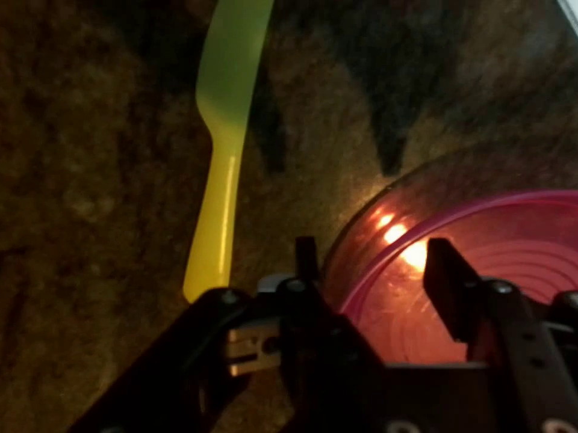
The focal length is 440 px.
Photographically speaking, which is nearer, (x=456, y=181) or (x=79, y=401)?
(x=456, y=181)

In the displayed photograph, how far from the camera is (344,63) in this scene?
173 mm

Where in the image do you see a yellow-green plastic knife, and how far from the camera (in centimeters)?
(225, 132), 18.7 centimeters

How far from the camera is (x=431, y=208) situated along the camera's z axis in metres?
0.20

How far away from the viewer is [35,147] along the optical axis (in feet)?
0.63

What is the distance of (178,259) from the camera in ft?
0.72

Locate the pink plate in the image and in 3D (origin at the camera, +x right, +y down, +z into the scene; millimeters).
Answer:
(538,196), at (109, -9, 193)

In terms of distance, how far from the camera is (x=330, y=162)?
0.19 meters

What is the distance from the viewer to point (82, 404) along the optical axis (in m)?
0.28

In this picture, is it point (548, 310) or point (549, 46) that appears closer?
point (548, 310)

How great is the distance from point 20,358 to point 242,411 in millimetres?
135

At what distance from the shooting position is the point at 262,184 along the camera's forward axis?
0.654ft

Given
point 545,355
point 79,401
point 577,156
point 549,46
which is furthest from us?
point 79,401

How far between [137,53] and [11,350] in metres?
0.19

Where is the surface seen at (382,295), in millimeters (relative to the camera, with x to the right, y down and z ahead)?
(48, 40, 225)

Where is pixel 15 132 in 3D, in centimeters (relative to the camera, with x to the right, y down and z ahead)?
(-11.7, -3.6, 18.9)

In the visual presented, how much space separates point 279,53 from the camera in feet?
0.56

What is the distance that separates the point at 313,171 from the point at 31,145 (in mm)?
124

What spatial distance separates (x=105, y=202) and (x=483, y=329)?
16.8 centimetres
